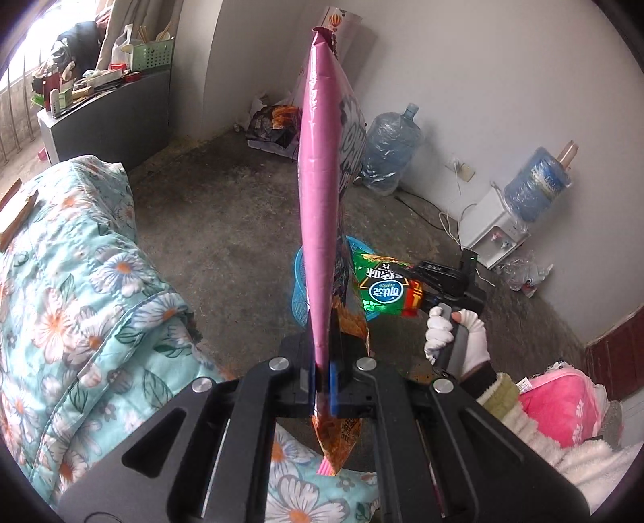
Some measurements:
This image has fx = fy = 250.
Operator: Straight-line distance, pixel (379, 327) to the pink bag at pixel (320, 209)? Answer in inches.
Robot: About 31.5 in
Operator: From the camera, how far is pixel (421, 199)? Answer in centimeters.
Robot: About 141.6 cm
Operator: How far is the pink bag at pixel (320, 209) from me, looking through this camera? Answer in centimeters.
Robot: About 5.6 cm
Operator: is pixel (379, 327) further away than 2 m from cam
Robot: No
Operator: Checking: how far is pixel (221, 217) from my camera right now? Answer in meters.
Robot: About 0.860 m
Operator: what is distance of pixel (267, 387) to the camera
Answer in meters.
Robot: About 0.065 m
